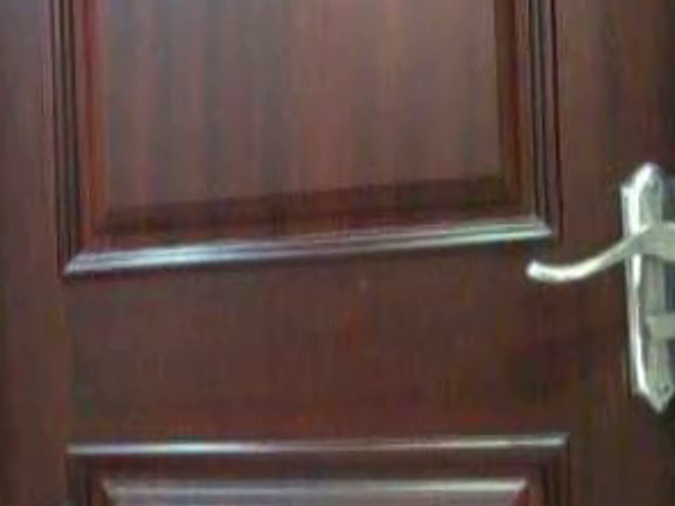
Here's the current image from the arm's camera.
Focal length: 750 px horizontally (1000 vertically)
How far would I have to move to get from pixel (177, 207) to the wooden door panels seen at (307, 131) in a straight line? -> Approx. 13.2 cm
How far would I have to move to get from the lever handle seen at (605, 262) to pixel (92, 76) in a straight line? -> Approx. 46.4 cm
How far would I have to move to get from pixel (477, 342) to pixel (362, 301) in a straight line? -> Approx. 10.1 cm
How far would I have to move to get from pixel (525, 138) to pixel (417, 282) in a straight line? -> Approx. 12.8 cm
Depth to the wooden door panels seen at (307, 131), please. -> Approx. 67.9 cm
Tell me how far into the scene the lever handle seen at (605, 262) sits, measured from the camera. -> Approx. 61.4 cm
